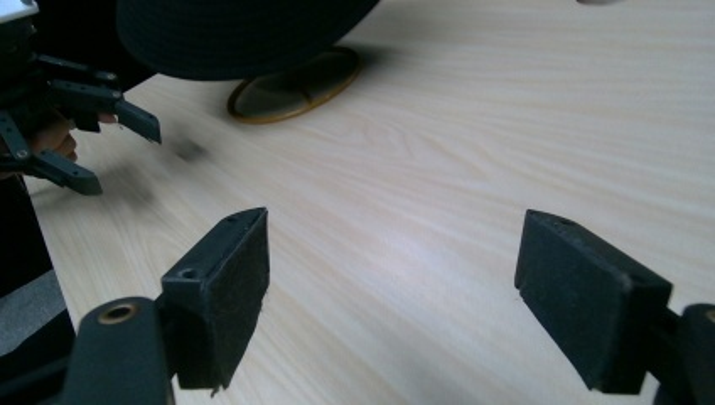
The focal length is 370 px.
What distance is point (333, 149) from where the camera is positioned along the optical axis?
299 mm

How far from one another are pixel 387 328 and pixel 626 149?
0.571 feet

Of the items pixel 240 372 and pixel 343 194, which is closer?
pixel 240 372

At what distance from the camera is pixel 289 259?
232 millimetres

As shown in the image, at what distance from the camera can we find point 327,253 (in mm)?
225

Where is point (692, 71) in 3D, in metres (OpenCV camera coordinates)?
(0.222, -0.087, 0.241)

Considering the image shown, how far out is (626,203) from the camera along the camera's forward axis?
0.621ft

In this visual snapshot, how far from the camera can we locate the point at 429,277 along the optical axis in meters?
0.193

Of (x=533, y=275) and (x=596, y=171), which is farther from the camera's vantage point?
(x=596, y=171)

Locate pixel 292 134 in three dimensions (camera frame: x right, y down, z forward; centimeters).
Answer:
(-5.8, -6.3, 33.4)

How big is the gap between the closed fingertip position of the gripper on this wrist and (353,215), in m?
0.130

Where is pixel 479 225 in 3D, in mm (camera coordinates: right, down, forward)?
(70, 12, 207)

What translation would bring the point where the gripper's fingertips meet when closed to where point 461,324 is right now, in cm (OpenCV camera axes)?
(4.0, 4.9, 5.9)

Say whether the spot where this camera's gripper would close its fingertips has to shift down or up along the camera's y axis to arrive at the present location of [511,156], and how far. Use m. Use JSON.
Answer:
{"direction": "up", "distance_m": 0.039}

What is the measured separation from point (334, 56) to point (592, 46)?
256 mm

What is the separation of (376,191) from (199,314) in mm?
191

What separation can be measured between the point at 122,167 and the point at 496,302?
0.394 m

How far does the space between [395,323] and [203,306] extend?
5.21 inches

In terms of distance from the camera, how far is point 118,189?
360 mm

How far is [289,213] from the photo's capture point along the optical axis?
261mm

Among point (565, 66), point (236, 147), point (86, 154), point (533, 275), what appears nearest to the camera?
point (533, 275)

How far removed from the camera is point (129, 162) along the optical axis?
0.394 m

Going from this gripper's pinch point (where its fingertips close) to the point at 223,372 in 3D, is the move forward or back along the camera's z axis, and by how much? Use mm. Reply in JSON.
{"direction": "back", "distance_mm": 41}

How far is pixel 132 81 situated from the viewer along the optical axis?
3.516ft

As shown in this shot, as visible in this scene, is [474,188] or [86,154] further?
[86,154]

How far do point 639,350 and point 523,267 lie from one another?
3.2 cm

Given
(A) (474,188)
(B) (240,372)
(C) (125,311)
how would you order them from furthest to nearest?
(A) (474,188)
(B) (240,372)
(C) (125,311)
